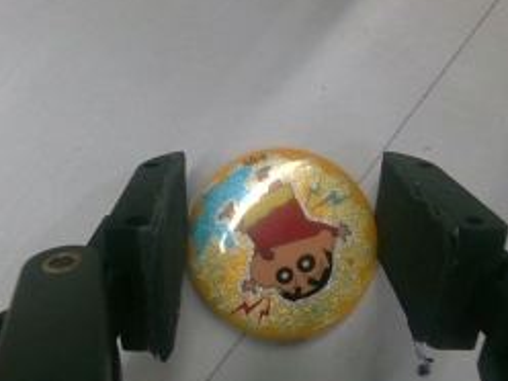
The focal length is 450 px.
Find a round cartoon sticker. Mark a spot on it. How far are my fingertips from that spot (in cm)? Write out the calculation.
Where the fingertips would meet: at (273, 212), depth ≈ 10.8 cm
Round cartoon sticker: at (281, 246), depth ≈ 9.2 cm
Forward = object depth - fingertip depth = 9.2 - 10.8 = -1.6 cm
Right of the fingertips ≈ 0.1 cm
Down from the fingertips ≈ 0.8 cm
Total distance = sqrt(forward^2 + right^2 + down^2) = sqrt((-1.6)^2 + 0.1^2 + 0.8^2) = 1.8 cm
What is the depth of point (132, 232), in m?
0.072
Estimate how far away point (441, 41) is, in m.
0.113
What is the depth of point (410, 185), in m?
0.086
